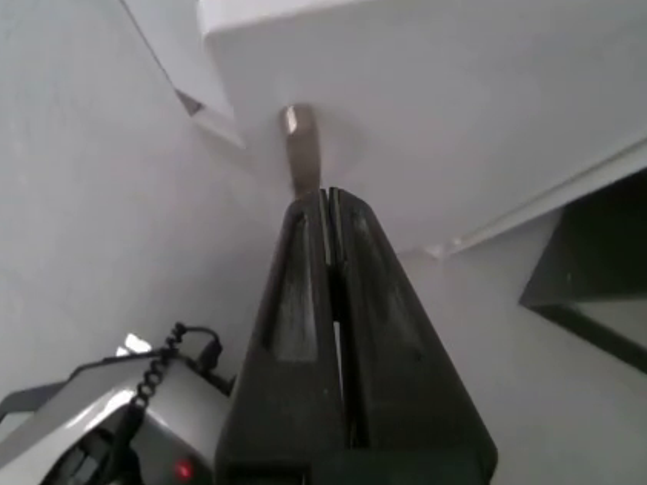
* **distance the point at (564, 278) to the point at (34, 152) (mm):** 1075
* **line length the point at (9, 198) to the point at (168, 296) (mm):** 416
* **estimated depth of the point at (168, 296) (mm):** 1040
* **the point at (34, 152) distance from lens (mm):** 1065
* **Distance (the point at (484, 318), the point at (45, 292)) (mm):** 908
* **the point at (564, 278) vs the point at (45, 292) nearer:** point at (564, 278)
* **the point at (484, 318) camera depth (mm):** 1023
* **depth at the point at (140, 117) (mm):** 1065
